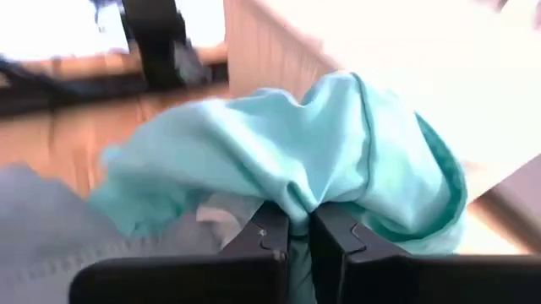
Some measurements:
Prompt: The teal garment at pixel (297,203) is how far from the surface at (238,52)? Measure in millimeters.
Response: 317 mm

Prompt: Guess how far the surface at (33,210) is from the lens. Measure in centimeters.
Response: 22.8 cm

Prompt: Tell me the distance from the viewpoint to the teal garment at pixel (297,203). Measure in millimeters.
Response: 90 mm

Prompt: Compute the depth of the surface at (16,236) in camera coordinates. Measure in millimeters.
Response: 215 mm

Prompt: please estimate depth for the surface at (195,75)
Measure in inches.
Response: 19.6 in

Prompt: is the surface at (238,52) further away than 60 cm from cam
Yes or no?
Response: No

